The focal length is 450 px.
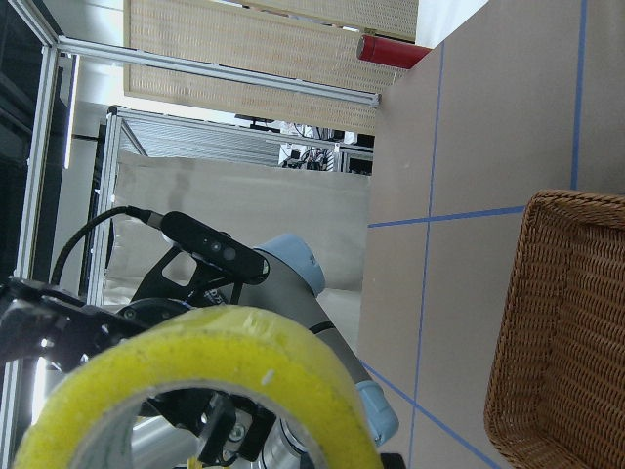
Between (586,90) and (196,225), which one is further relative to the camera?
(586,90)

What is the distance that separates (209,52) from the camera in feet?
5.45

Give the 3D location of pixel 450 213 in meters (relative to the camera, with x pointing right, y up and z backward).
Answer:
(0.275, 0.039, -0.900)

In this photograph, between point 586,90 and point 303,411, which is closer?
point 303,411

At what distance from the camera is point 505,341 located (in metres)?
0.60

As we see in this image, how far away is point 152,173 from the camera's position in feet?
5.88

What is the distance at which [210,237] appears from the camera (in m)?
0.33

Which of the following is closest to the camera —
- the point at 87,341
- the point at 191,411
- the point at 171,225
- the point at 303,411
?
the point at 303,411

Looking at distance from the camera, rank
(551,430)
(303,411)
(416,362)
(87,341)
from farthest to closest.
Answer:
1. (416,362)
2. (551,430)
3. (87,341)
4. (303,411)

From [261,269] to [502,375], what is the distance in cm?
42.4

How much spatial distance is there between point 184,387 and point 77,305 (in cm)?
15.4

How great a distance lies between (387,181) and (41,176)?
0.89 meters

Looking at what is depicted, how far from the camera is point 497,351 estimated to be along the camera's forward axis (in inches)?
23.97

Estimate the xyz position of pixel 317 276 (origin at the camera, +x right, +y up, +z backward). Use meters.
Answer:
(0.005, -0.044, -0.458)

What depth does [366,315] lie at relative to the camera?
1316 millimetres

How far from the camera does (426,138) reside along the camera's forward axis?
1037mm

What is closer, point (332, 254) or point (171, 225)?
point (171, 225)

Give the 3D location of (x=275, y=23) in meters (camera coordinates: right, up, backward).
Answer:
(-0.137, 0.779, -1.678)

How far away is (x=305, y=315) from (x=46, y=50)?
1.10 metres

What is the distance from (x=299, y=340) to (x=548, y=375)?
0.57m

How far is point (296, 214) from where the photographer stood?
6.229ft

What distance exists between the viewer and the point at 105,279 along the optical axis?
1.72 metres

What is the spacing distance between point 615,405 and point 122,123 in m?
1.85
